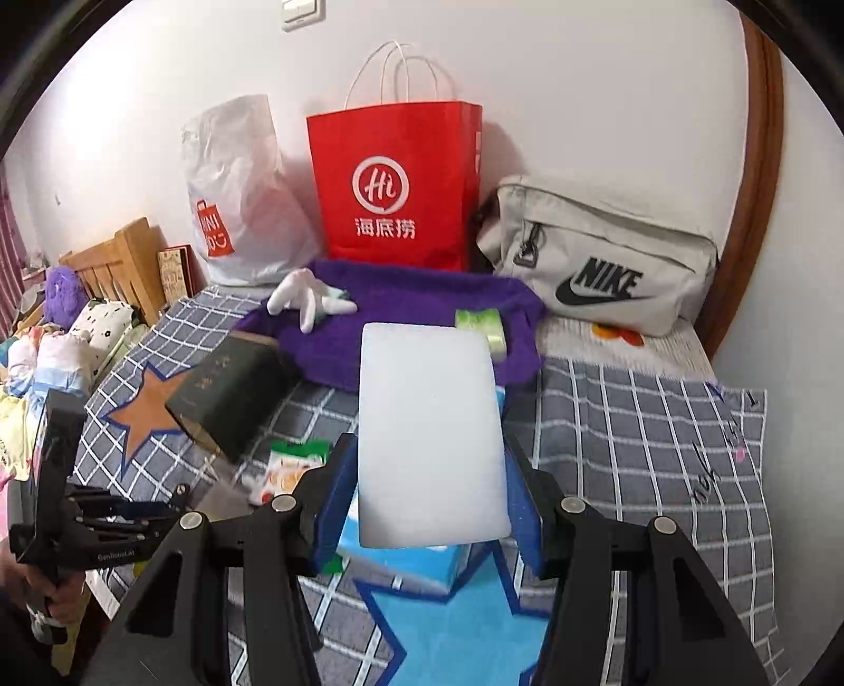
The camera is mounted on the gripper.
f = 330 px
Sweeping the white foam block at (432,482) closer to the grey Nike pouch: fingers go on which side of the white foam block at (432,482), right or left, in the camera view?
Left.
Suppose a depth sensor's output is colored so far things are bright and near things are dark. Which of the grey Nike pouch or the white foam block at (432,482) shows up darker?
The white foam block.
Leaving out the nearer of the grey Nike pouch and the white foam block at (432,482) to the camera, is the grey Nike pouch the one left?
Yes.
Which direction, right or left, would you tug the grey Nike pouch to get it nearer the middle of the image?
Left.
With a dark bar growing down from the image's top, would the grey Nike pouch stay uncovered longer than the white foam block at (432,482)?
No.
